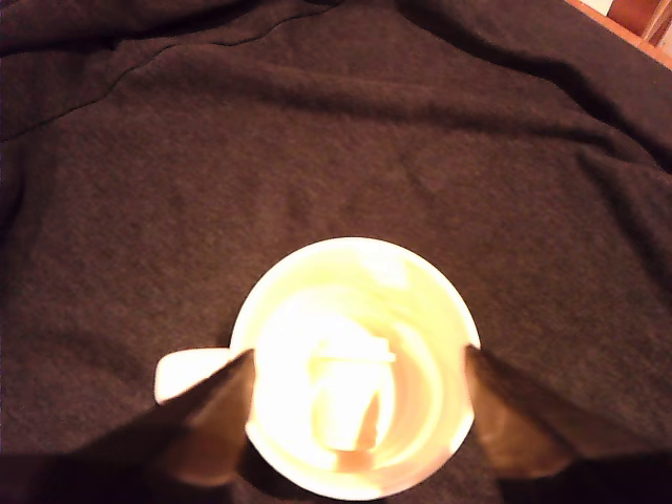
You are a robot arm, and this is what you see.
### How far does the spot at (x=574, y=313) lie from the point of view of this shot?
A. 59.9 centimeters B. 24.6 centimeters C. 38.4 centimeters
B. 24.6 centimeters

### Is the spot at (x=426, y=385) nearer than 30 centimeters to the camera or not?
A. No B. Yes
B. Yes

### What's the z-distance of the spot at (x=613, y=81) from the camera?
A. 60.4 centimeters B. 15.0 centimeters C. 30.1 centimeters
C. 30.1 centimeters

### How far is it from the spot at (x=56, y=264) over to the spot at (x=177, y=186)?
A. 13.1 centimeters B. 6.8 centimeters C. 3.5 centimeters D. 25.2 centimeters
B. 6.8 centimeters

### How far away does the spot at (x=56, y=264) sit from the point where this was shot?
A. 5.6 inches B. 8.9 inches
B. 8.9 inches

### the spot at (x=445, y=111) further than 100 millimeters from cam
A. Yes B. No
A. Yes

